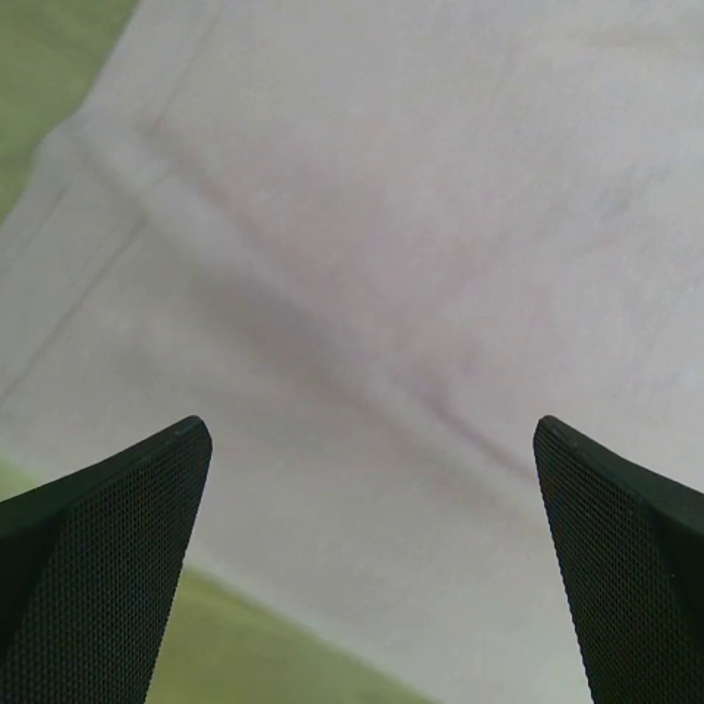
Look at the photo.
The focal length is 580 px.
1. Measured only along the gripper's pointing direction, how far away from the fingertips is the fabric at pixel column 370, row 235 (cm)?
11.5 centimeters
